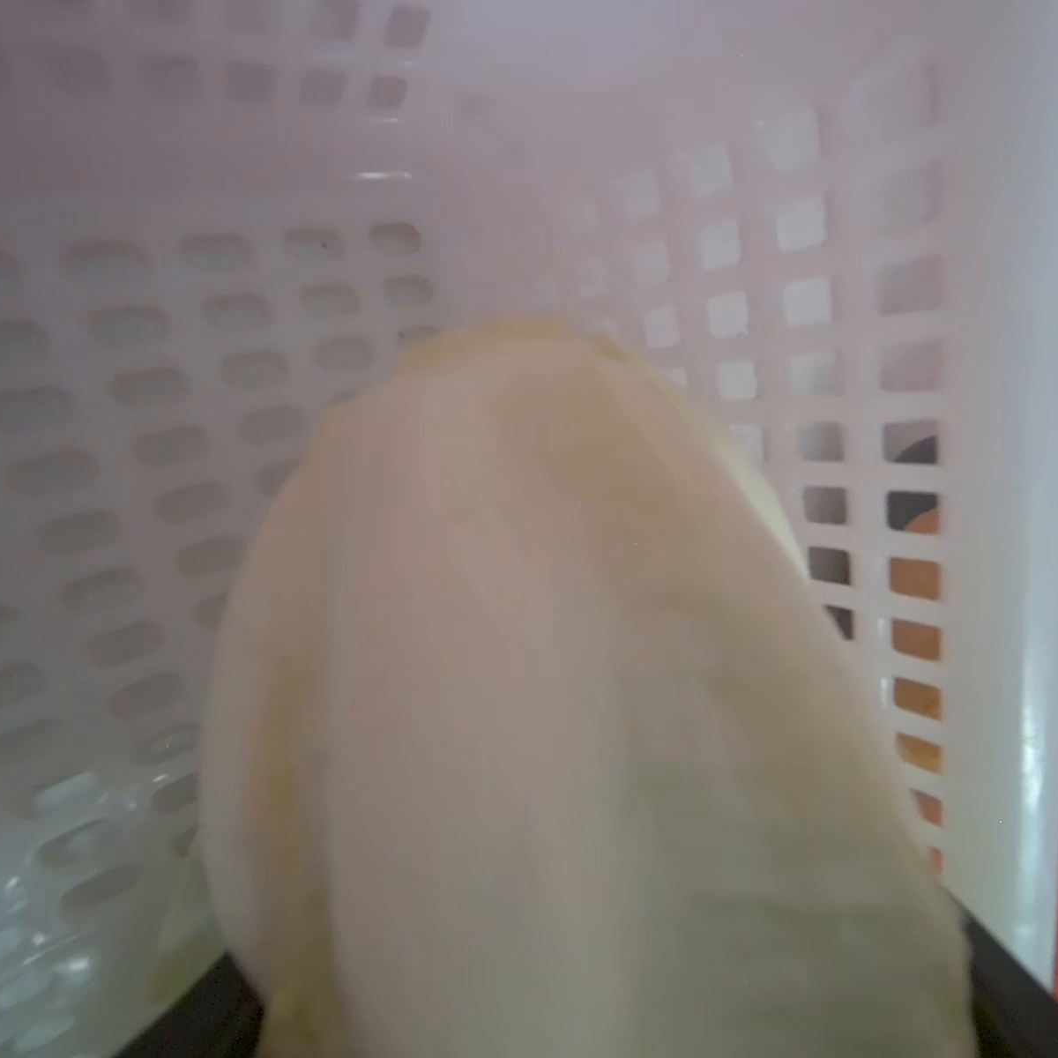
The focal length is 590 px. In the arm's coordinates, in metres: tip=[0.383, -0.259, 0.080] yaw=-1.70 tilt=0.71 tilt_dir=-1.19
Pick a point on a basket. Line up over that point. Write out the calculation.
Basket: at (124, 226)
Going straight down, the gripper lands at: (454, 715)
Gap right in the image ~ -0.054 m
Gap up in the image ~ 0.094 m
Image right, in the arm's axes = (cos(yaw), sin(yaw)) = (cos(-1.70), sin(-1.70)) = (-0.129, -0.992)
Image up, in the arm's axes = (-sin(yaw), cos(yaw)) = (0.992, -0.129)
Move = gap right * image right + gap up * image up = -0.054 * (-0.129, -0.992) + 0.094 * (0.992, -0.129) = (0.100, 0.041) m
Goal = tip + move = (0.383, -0.259) + (0.100, 0.041) = (0.483, -0.218) m
Length of the move = sqrt(0.100**2 + 0.041**2) = 0.108 m
Lined up before moving (within 0.02 m)? 0.108 >= 0.02, so no
